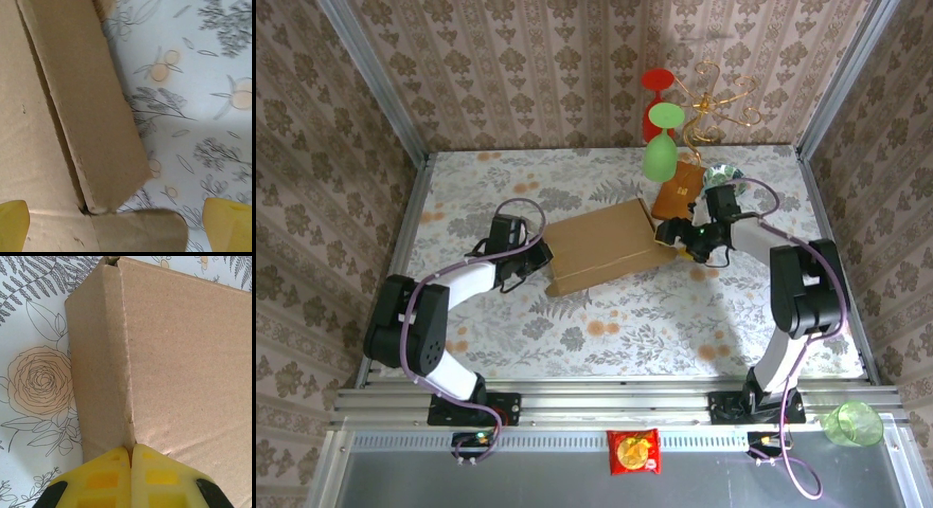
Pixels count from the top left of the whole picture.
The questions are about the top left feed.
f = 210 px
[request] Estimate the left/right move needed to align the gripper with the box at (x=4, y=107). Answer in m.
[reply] left 0.07
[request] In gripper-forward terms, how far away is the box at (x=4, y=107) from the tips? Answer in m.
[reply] 0.06
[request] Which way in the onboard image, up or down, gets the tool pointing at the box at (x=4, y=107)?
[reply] up
